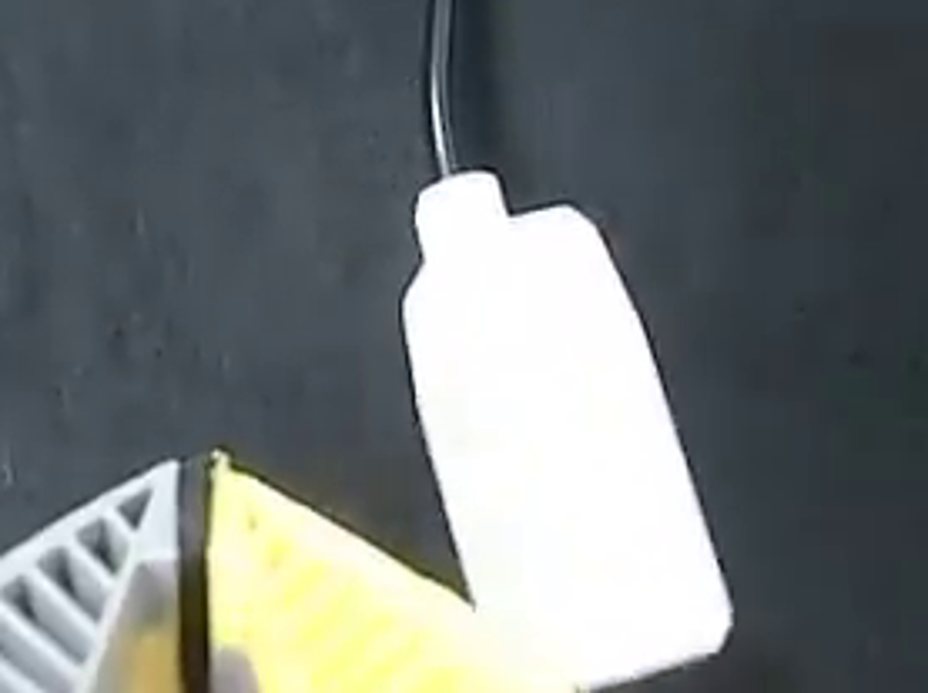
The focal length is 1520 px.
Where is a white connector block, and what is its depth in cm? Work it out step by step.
Pixel: (564, 440)
Edge pixels: (465, 171), (627, 682)
Size in the image = sqrt((627 - 465)**2 + (682 - 171)**2) = 536 px
Real size ~ 5.9 cm
Distance = focal length * real size / size in the image = 1520 * 5.9 / 536 = 16.7 cm
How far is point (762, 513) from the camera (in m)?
0.18
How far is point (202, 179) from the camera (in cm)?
19.5
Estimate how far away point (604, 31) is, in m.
0.20
